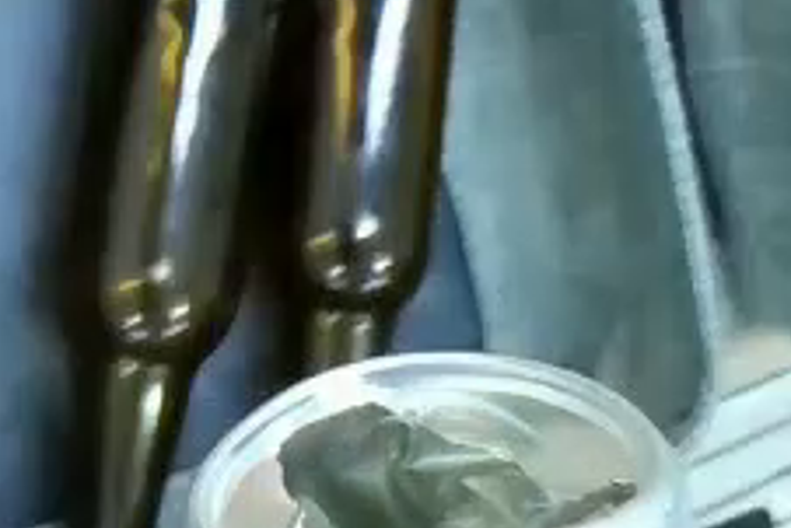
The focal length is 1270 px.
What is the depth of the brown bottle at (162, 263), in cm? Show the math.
Real size ~ 4.3 cm
Edge pixels: (87, 255), (236, 271)
Size in the image = sqrt((236 - 87)**2 + (271 - 255)**2) = 150 px
Depth = focal length * real size / size in the image = 1270 * 4.3 / 150 = 36.4 cm
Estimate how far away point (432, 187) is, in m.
0.378
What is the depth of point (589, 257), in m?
0.425
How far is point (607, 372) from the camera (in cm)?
42.6
